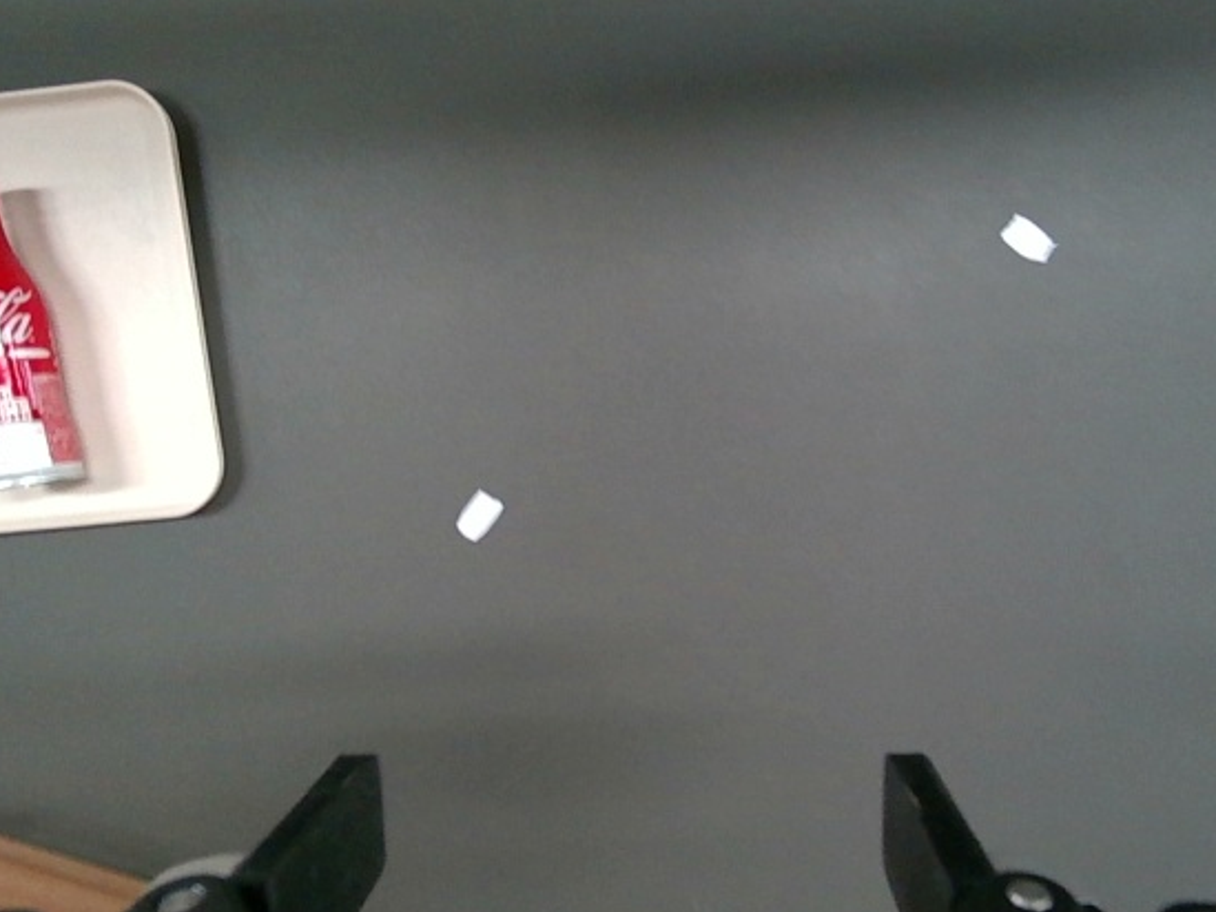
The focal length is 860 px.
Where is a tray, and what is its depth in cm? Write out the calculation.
Location: (153, 280)
Opposite edges: (51, 90), (93, 522)
Span in pixels = sqrt((93 - 51)^2 + (522 - 90)^2) = 434 px
Actual span ≈ 27.3 cm
Distance from the camera = focal length * actual span / span in pixels = 860 * 27.3 / 434 = 54.1 cm
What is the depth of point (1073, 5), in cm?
51.2
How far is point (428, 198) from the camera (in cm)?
53.2
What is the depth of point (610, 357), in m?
0.54
